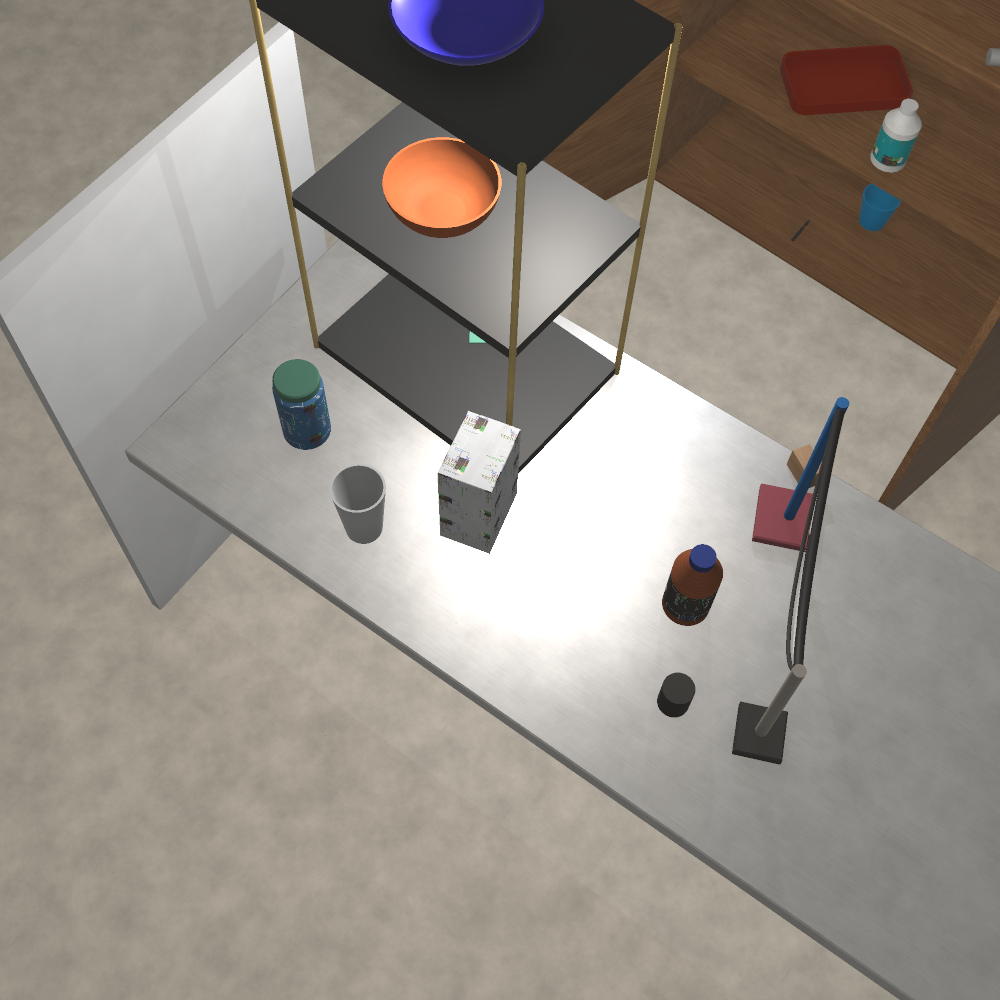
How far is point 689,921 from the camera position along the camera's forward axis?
2042 millimetres

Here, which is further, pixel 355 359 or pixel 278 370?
pixel 355 359

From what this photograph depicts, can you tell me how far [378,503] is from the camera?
151.3 cm

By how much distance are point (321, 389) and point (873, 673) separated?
29.79 inches

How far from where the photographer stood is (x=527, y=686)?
151.7cm

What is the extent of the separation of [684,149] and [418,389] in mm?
1387

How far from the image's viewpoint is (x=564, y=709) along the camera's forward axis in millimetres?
1505

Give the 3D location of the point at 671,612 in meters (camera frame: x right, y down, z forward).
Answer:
(0.208, 0.136, 1.546)

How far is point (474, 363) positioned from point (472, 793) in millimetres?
794

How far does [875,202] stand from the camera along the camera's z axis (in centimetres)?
272.1

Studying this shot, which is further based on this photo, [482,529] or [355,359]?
[355,359]

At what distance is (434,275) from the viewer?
1.426 m

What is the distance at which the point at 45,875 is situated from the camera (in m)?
2.056

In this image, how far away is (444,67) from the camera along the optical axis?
1.183m

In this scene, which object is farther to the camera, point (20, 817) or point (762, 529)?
point (20, 817)

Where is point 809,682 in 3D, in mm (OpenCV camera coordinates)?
(371, 219, 1527)

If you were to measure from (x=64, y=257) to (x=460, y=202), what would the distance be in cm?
49.1
